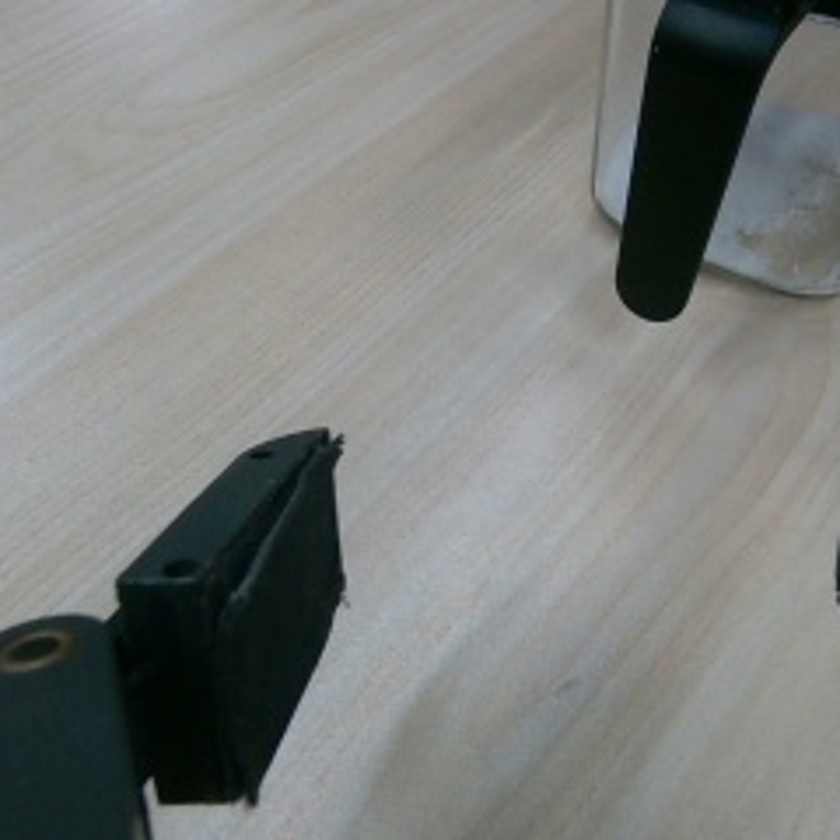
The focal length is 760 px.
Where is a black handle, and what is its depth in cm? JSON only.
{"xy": [677, 159], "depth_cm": 13.0}
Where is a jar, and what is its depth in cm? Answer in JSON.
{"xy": [796, 166], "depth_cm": 15.5}
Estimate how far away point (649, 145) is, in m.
0.132
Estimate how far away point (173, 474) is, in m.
0.157
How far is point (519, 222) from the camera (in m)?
0.201
